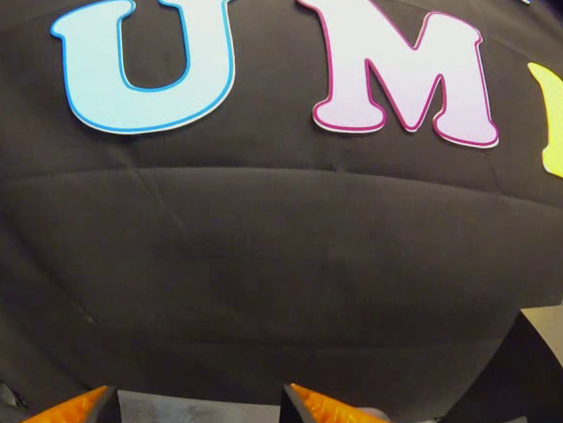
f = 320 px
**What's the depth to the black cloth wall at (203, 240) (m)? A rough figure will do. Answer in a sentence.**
The black cloth wall at (203, 240) sits about 0.53 m away.

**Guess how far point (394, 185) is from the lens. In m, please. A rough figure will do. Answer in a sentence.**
It's roughly 0.53 m from the lens.

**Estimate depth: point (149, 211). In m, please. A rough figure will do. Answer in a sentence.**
It's about 0.51 m away.

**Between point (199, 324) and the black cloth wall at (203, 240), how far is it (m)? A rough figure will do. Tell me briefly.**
Roughly 0.20 m.

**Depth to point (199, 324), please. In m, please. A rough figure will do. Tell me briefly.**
Approximately 0.58 m.

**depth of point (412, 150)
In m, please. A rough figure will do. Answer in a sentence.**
Point (412, 150) sits about 0.51 m away.

